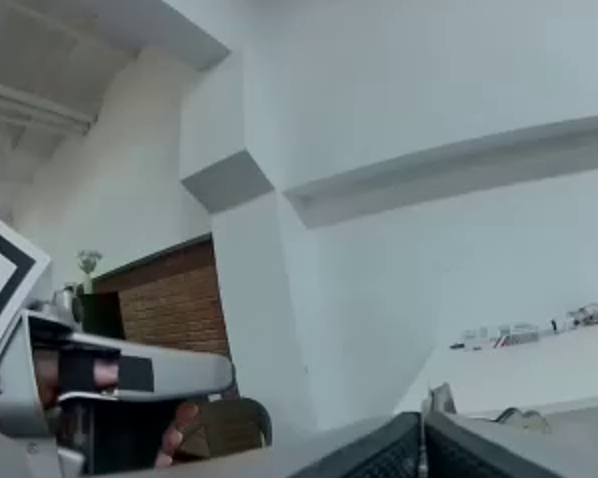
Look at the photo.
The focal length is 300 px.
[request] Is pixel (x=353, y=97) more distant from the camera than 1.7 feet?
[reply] Yes.
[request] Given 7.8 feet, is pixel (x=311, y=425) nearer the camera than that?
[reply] Yes.
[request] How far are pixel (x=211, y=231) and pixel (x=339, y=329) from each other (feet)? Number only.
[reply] 2.6
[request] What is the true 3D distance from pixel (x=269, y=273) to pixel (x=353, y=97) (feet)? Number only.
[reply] 2.6
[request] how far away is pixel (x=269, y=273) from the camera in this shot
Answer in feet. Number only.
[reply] 4.2
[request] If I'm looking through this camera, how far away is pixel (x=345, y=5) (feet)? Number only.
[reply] 4.2
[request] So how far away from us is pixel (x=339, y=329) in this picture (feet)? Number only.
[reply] 4.3
